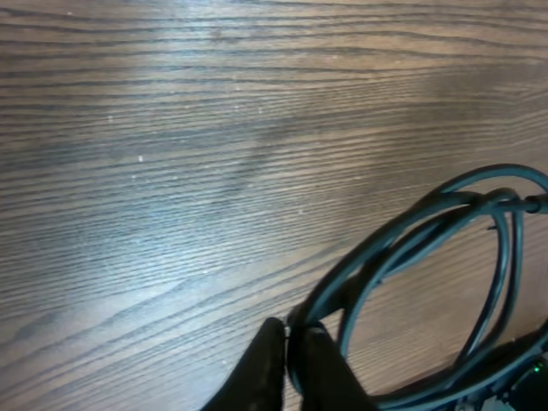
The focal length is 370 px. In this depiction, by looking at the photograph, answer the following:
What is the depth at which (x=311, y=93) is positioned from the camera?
19.9 cm

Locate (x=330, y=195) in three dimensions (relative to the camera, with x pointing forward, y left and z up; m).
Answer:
(0.235, -0.036, 0.006)

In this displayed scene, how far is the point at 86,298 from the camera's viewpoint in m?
0.210

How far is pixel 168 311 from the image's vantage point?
23.3cm

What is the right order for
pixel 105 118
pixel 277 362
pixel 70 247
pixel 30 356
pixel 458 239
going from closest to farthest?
pixel 277 362
pixel 105 118
pixel 70 247
pixel 30 356
pixel 458 239

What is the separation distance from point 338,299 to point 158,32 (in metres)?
0.136

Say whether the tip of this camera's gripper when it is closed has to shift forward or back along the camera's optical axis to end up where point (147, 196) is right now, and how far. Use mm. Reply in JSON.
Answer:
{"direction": "forward", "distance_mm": 101}

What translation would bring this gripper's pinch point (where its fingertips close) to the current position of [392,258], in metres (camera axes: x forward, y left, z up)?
(0.010, -0.029, 0.019)

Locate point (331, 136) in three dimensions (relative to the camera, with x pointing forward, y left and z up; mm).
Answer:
(216, -34, 40)

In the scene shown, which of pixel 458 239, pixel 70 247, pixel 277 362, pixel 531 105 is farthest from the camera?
pixel 458 239

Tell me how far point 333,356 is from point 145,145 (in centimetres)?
14.7

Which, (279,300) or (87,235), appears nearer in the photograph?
(87,235)

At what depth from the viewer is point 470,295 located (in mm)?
343

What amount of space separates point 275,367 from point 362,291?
1.64 inches

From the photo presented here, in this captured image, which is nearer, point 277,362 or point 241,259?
point 277,362

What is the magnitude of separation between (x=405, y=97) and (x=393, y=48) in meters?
0.031

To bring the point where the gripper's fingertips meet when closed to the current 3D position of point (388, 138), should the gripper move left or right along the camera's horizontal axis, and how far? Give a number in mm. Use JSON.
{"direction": "right", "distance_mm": 68}

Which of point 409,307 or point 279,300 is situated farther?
point 409,307

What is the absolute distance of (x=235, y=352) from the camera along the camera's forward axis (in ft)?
0.882

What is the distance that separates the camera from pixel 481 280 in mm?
337

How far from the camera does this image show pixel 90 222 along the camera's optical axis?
192mm

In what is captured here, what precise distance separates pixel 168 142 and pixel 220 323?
0.130 meters

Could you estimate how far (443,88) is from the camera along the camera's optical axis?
22.7cm

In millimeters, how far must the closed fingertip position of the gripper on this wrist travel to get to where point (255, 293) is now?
158

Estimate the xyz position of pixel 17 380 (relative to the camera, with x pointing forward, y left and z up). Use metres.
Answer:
(0.219, 0.146, -0.100)

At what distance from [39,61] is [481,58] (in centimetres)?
24.0

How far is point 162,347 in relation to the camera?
0.245m
